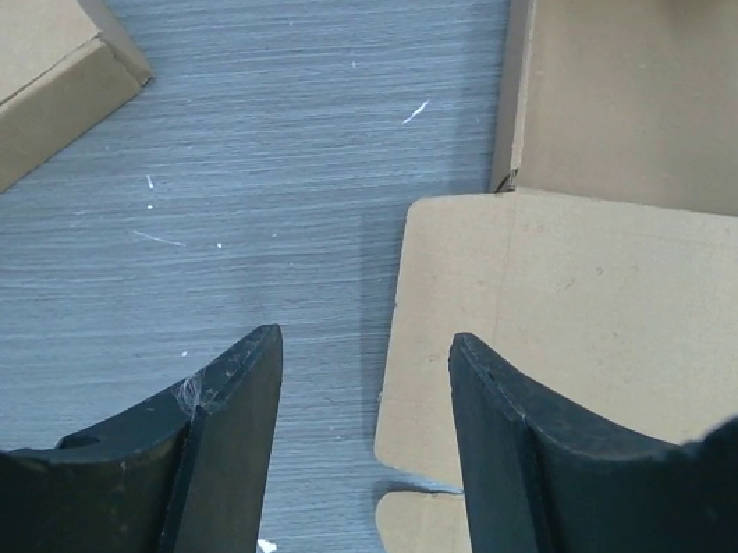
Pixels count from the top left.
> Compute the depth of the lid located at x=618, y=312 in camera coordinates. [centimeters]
30.6 centimetres
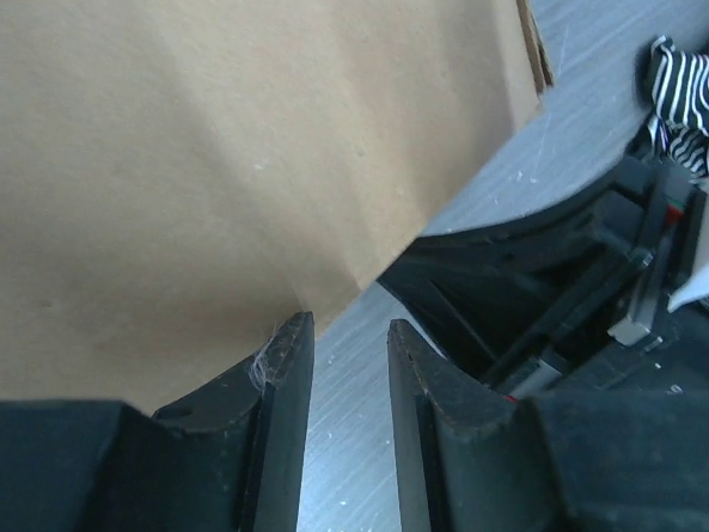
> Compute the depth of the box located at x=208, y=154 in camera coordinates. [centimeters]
12.1 centimetres
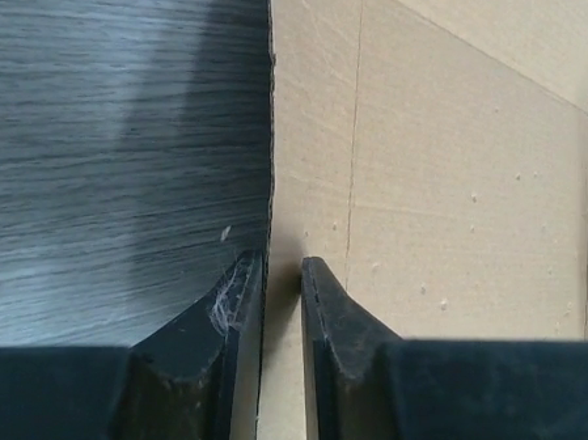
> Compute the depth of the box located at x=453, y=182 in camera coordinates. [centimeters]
23.1 centimetres
